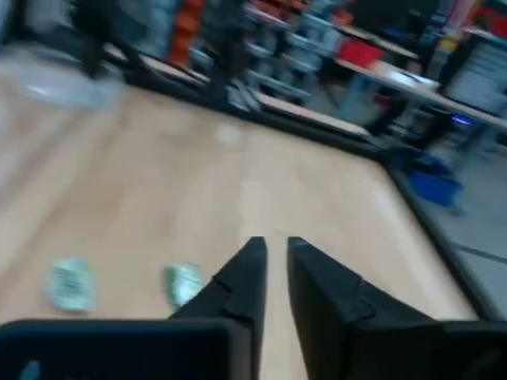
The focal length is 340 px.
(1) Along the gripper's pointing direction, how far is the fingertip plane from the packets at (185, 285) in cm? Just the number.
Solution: 16.0
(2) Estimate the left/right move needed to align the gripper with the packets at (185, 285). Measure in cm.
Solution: left 6.1
